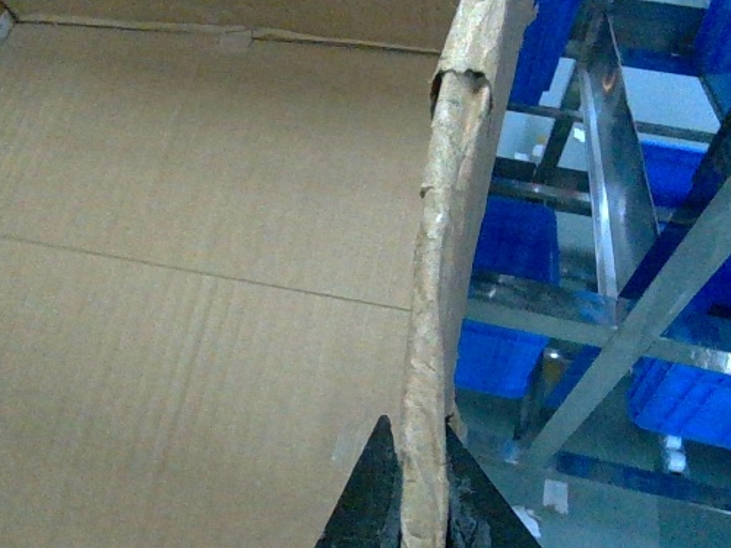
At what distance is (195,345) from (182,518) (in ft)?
0.249

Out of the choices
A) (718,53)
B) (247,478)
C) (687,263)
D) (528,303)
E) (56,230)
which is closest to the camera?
(247,478)

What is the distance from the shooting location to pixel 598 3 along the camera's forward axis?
97.4 centimetres

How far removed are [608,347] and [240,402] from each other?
40.6 centimetres

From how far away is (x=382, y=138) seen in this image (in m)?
0.304

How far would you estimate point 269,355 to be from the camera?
0.265 meters

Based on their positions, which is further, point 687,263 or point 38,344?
point 687,263

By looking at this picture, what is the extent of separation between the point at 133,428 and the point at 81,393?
0.106 ft

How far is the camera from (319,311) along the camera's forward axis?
27.1cm

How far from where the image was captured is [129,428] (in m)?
0.258

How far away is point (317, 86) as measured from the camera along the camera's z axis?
31.9 centimetres

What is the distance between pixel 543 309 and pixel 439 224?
1.605ft

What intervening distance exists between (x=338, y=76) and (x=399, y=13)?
4.5 cm

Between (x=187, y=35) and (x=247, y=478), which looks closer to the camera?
(x=247, y=478)

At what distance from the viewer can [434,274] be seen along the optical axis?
7.6 cm

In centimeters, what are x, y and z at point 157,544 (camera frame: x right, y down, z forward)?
(-8.9, 11.5, 24.1)

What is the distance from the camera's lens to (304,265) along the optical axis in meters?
0.281

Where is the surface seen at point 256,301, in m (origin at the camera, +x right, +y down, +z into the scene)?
(-0.052, 0.013, 0.276)

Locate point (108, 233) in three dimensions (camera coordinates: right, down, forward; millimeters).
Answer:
(-132, -21, 298)

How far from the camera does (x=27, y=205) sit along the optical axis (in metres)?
0.309

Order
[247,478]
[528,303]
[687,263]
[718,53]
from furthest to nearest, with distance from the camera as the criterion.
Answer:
[718,53], [528,303], [687,263], [247,478]

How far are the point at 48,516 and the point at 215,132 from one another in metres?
0.204
